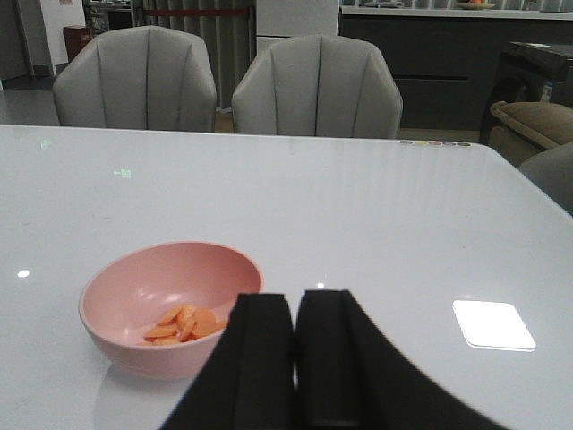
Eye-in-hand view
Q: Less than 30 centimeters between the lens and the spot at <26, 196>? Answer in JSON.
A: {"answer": false}
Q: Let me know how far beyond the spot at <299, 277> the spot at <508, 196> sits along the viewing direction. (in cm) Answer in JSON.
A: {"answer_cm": 21}
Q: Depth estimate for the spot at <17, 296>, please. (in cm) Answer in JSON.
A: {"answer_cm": 42}
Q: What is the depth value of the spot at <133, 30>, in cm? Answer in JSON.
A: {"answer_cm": 134}
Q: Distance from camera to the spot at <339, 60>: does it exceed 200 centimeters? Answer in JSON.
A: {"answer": false}
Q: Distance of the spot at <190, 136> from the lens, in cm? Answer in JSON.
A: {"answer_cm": 90}
